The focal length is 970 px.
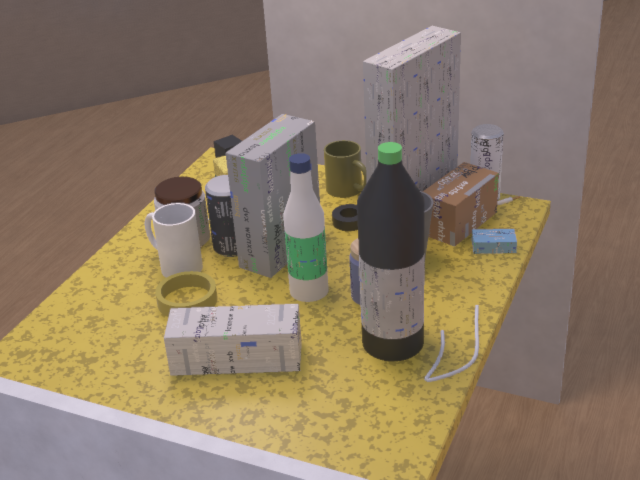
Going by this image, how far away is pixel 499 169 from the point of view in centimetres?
165.3

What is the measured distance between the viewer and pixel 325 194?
174.5 cm

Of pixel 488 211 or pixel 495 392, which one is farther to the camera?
pixel 495 392

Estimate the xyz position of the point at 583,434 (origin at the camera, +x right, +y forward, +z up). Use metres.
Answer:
(0.605, 2.221, -0.446)

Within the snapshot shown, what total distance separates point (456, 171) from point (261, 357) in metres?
0.52

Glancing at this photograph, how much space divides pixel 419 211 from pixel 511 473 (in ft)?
3.59

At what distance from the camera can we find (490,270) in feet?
4.98

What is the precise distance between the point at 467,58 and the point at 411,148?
0.45 metres

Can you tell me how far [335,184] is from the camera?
5.646ft

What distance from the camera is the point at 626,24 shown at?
14.251 ft

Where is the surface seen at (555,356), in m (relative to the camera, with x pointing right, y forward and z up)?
(0.544, 2.236, -0.269)

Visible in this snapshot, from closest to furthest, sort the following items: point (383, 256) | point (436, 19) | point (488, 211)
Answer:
1. point (383, 256)
2. point (488, 211)
3. point (436, 19)

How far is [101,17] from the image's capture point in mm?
3743

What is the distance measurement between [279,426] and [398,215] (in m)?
0.31

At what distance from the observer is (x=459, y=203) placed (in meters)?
1.54

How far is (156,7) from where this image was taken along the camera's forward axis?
3.81m

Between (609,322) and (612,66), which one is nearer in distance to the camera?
(609,322)
